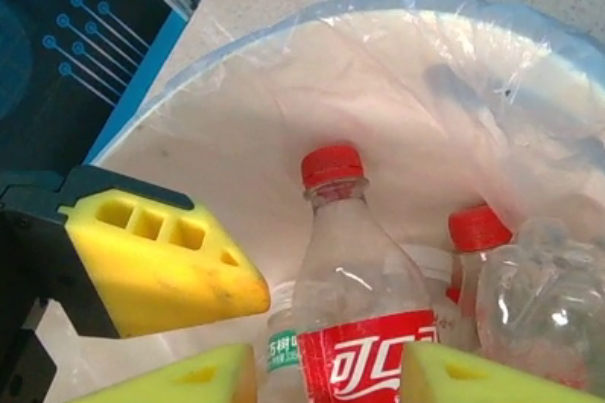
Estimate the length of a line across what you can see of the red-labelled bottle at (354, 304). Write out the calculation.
Real size ≈ 6.0 cm
Edges: (294, 315), (428, 292)
Size in the image = √((428 - 294)² + (315 - 292)²) = 136 px
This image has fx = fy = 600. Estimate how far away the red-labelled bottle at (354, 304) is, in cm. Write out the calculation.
Distance = focal length × real size / size in the image = 600 × 6.0 / 136 = 26.5 cm
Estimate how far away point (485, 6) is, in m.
0.191
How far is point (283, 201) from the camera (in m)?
0.312
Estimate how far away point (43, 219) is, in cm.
17.0
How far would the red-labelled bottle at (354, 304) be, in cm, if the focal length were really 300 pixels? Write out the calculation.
Distance = focal length × real size / size in the image = 300 × 6.0 / 136 = 13.2 cm
